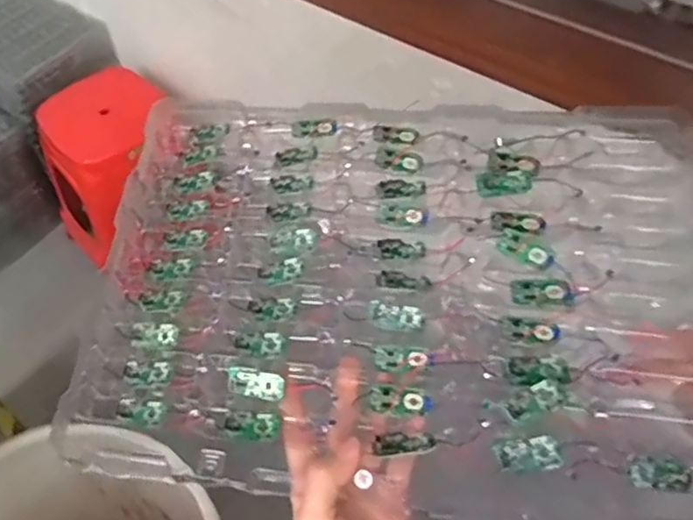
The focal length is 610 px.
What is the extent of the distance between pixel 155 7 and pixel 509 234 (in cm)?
121.2

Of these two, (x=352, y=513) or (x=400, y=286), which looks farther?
(x=400, y=286)

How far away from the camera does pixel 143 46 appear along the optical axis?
1.512 meters

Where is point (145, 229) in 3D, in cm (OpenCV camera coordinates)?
(-15.9, -2.4, 46.4)

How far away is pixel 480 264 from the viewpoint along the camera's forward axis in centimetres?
44.5

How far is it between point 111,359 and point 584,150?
39.3 centimetres

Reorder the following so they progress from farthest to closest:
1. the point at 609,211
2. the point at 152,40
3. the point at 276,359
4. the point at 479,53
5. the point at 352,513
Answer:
the point at 152,40 > the point at 479,53 > the point at 609,211 > the point at 276,359 > the point at 352,513

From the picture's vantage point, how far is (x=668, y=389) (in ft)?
1.425

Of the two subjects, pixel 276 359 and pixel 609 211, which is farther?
pixel 609 211

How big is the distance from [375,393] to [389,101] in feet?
2.577

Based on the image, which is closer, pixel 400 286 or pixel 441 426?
pixel 441 426

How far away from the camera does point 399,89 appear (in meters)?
1.065

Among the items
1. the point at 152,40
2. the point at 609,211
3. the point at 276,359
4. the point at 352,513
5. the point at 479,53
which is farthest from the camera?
the point at 152,40

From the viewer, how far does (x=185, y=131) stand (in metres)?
0.522

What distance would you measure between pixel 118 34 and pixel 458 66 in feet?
3.281

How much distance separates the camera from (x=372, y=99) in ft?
3.661

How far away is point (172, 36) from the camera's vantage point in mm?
1412

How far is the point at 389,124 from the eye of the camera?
1.693 feet

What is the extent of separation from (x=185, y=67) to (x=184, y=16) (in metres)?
0.184

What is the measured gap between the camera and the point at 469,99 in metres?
0.994

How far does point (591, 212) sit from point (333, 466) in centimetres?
26.3

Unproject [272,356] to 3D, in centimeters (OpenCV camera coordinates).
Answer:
(-5.2, 6.5, 41.7)

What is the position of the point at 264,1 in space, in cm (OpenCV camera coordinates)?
(-15.1, -47.4, 108.4)
